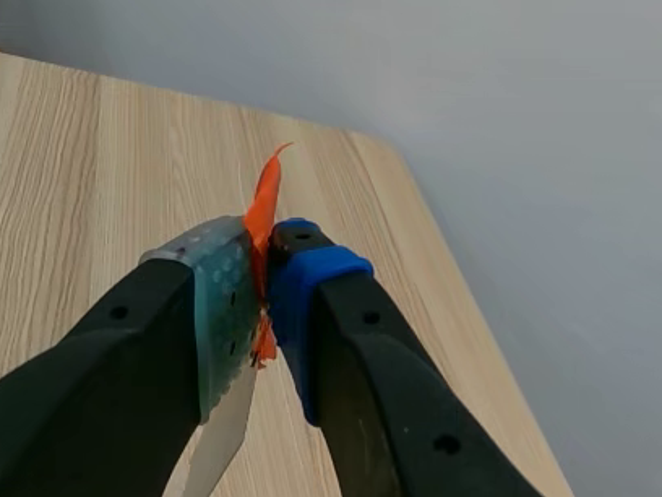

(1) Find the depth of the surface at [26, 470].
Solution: 6.1 cm
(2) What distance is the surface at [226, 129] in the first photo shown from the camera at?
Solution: 75.7 cm
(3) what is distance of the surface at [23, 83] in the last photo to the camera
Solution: 66.3 cm
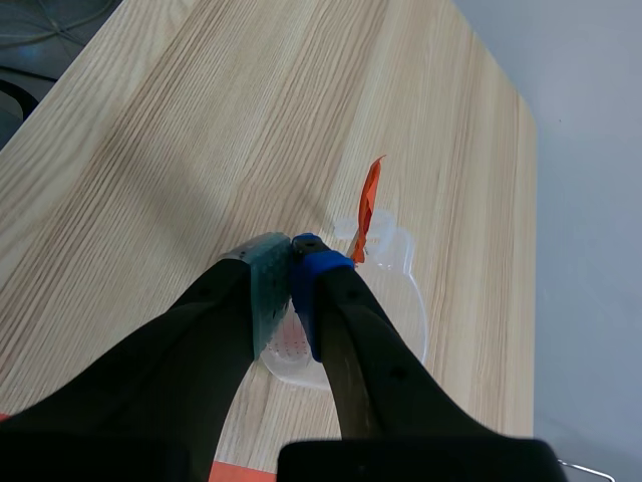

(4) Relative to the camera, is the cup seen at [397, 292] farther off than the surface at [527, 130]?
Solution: No
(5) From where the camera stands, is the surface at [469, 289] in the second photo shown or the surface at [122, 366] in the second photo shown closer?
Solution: The surface at [122, 366] in the second photo shown
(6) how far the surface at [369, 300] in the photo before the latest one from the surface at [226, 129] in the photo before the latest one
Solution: 69.1 cm
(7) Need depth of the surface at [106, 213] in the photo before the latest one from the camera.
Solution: 57.4 cm
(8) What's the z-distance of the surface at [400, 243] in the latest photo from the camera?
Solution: 27.2 cm
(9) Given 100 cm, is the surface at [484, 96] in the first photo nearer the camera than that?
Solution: Yes
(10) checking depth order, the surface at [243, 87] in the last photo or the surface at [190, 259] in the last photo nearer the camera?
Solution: The surface at [190, 259] in the last photo
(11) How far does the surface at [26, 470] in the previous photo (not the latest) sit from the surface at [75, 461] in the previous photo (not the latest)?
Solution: 1.0 cm
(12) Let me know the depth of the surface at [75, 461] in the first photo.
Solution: 7.1 cm
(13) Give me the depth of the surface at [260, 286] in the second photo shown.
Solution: 10.2 cm
